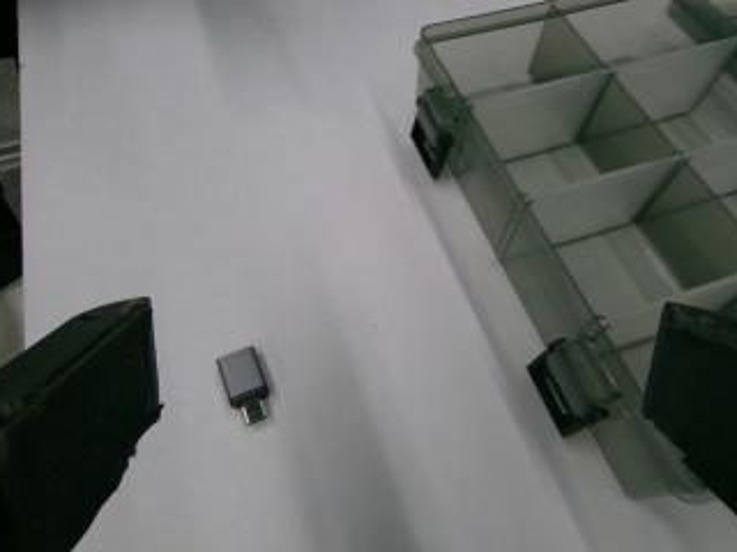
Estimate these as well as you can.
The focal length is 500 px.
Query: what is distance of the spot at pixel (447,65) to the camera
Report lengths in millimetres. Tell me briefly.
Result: Somewhere near 231 millimeters.
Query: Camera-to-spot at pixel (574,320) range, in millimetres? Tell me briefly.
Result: The spot at pixel (574,320) sits about 158 millimeters away.
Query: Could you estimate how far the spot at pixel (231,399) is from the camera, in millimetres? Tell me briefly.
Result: It's roughly 172 millimeters from the lens.
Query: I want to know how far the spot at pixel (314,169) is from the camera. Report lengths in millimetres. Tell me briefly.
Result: It's roughly 231 millimeters from the lens.
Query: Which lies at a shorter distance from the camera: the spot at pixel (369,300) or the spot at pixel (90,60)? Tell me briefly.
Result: It looks like the spot at pixel (369,300) is nearer.
